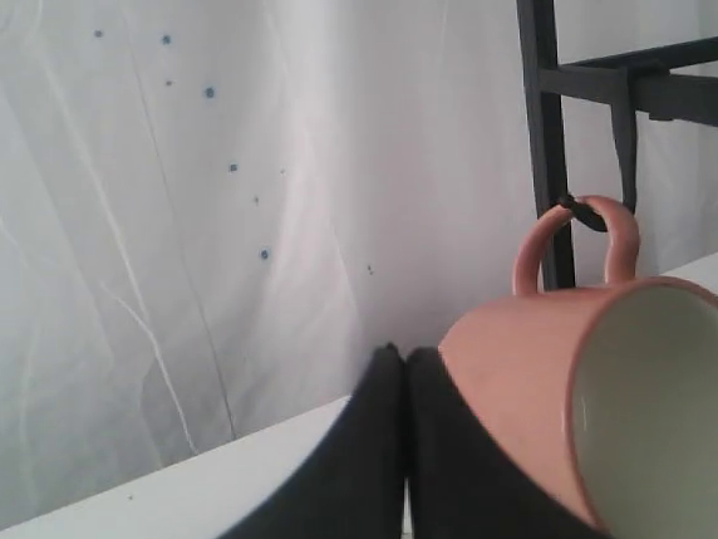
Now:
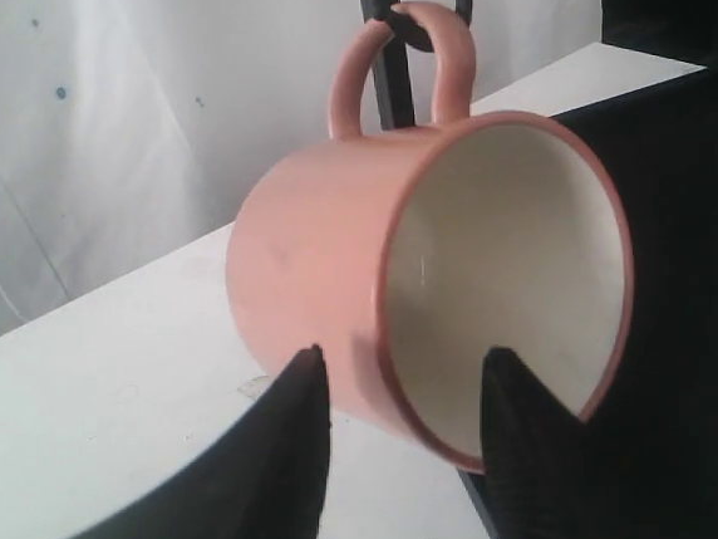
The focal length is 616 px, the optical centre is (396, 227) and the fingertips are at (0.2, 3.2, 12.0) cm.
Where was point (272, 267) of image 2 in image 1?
[472, 386]
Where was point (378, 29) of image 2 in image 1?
[562, 213]
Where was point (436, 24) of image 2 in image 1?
[609, 212]
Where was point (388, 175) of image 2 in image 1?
[569, 319]
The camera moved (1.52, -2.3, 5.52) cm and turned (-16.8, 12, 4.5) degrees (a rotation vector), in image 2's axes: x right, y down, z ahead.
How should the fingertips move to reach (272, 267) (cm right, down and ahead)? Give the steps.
In image 1: (472, 386)
Lens distortion: small
With the camera's turn undone = (472, 386) rotated by (16.8, -12, -4.5) degrees = (346, 200)
Shift in x = 346 - 272 = 74 px
Pixels from centre = 346 - 396 = -50 px
Depth = (focal length · move right - pixels from centre · move ahead) / shift = (616 · 1.52 - (-50) · 5.52) / 74 = (936.32 - (-276)) / 74 = 1212.32 / 74 = 16.4 cm
Right of the camera = (x - centre x) · depth / focal length = (272 - 396) · 16.4 / 616 = -3.3 cm
Down from the camera = (y - centre y) · depth / focal length = (267 - 227) · 16.4 / 616 = 1.1 cm
Offset = (right, down, depth) - fingertips = (-3.3, 1.1, 16.4) - (0.2, 3.2, 12.0) = (-3.5, -2.1, 4.4) cm
Would the fingertips close on that exact spot? no
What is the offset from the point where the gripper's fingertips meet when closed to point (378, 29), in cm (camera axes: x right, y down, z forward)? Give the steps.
In image 1: (562, 213)
Lens distortion: small
With the camera's turn undone = (562, 213) rotated by (16.8, -12, -4.5) degrees = (425, 20)
Shift in x = 425 - 378 = 47 px
Pixels from centre = 425 - 396 = 29 px
Depth = (focal length · move right - pixels from centre · move ahead) / shift = (616 · 1.52 - 29 · 5.52) / 47 = (936.32 - 160.08) / 47 = 776.24 / 47 = 16.5 cm
Right of the camera = (x - centre x) · depth / focal length = (378 - 396) · 16.5 / 616 = -0.5 cm
Down from the camera = (y - centre y) · depth / focal length = (29 - 227) · 16.5 / 616 = -5.3 cm
Offset = (right, down, depth) - fingertips = (-0.5, -5.3, 16.5) - (0.2, 3.2, 12.0) = (-0.7, -8.5, 4.5) cm
Would the fingertips close on that exact spot? no
